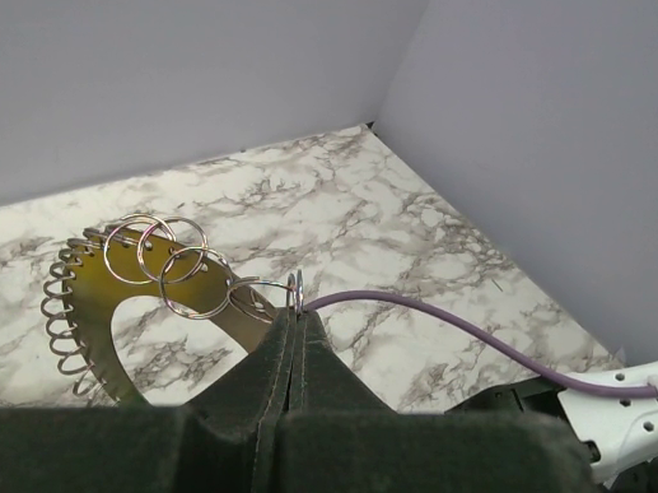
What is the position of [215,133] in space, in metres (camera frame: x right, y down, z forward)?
(-0.187, -0.186, 0.820)

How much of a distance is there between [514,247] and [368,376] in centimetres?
46.8

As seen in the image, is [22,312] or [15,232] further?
[15,232]

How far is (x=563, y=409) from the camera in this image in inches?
12.84

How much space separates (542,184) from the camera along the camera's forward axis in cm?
89.2

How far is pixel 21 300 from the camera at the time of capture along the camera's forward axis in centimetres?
57.0

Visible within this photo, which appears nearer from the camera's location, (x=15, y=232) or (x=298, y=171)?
(x=15, y=232)

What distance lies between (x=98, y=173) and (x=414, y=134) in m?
0.63

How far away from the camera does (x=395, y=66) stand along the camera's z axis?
1.02 metres

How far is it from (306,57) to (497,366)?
0.58 m

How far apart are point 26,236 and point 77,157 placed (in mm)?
126

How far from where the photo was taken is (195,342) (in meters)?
0.61

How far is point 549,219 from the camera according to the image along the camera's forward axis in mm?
901

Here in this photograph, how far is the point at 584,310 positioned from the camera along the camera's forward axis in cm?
90.3

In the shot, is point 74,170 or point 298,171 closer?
point 74,170

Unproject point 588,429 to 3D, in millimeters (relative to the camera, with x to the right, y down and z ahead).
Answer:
(165, 116, 314)

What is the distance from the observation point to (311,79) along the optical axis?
0.88m

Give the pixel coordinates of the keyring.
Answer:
(145, 219)
